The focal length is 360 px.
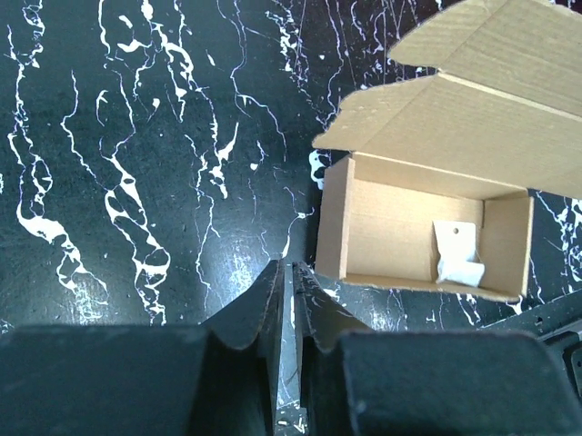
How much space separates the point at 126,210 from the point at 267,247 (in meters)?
0.11

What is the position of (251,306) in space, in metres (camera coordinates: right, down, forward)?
(-0.011, 0.022, 0.092)

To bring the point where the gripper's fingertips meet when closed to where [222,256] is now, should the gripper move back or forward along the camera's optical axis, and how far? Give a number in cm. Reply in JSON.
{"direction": "forward", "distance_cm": 13.1}

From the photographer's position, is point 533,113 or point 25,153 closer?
point 533,113

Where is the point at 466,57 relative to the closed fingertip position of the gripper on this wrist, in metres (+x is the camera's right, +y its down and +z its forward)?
(0.086, -0.098, 0.020)

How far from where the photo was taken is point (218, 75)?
29.3cm

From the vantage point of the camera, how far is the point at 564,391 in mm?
31

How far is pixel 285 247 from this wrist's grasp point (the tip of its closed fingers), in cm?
14.8

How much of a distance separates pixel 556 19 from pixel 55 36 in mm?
309

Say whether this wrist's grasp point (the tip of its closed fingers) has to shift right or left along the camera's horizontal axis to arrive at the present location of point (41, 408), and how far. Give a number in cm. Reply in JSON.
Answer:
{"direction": "left", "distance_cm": 1.9}

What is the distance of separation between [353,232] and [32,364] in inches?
11.60

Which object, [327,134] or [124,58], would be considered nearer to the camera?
[327,134]

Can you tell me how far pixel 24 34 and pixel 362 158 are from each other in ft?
0.86

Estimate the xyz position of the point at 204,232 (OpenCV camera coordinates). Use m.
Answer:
(-0.069, 0.009, 0.277)

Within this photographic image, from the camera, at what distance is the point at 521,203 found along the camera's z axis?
1.042 feet

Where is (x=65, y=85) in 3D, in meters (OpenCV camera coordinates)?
(-0.166, -0.099, 0.256)

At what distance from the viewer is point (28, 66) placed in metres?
0.25

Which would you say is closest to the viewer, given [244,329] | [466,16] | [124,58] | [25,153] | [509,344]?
[509,344]

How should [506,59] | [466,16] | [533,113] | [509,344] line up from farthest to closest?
[533,113], [506,59], [466,16], [509,344]

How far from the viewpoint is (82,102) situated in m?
0.26

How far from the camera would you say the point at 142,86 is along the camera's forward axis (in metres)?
0.27

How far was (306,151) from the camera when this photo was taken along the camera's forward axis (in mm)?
312

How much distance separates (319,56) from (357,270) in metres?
0.20

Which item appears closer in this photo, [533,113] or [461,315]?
[533,113]

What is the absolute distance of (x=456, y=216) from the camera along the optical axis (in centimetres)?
35.1

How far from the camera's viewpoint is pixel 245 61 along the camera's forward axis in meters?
0.30

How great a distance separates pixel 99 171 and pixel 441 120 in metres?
0.24
